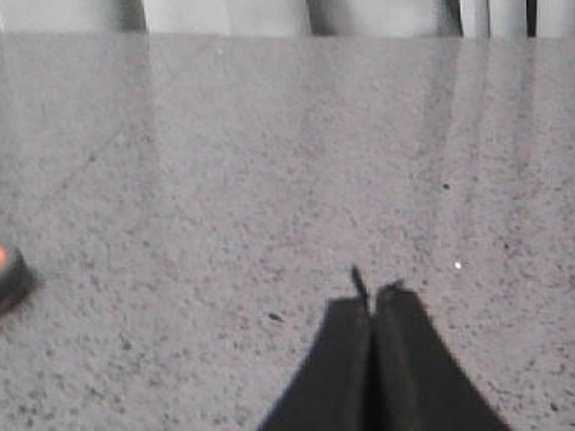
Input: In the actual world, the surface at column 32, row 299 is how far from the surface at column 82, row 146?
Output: 14.9 cm
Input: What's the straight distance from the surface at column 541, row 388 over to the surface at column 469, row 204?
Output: 12.6 cm
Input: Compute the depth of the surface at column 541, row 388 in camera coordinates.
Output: 26.2 cm
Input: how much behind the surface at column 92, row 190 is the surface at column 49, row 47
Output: 22.5 cm
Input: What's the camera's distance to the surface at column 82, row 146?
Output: 46.5 cm
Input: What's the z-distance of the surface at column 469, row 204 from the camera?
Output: 37.4 cm
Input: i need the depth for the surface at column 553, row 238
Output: 34.1 cm
